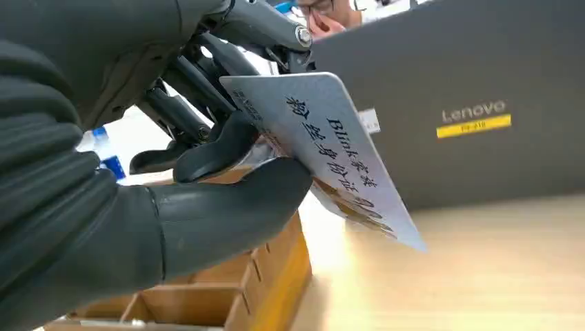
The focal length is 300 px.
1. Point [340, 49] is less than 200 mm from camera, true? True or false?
False.
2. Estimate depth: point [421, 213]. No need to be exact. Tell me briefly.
Looks like 413 mm.
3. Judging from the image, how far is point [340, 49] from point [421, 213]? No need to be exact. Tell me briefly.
My estimate is 248 mm.
